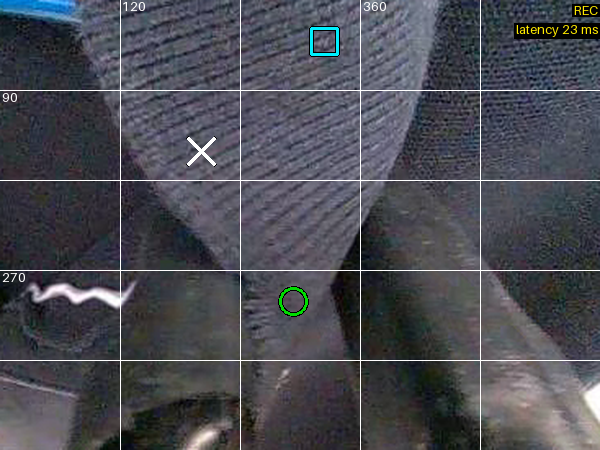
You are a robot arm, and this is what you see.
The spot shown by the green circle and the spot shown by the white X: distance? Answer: About 1.9 centimeters
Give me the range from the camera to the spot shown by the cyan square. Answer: About 6.2 centimeters
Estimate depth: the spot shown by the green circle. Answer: About 7.0 centimeters
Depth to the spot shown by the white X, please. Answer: About 6.2 centimeters
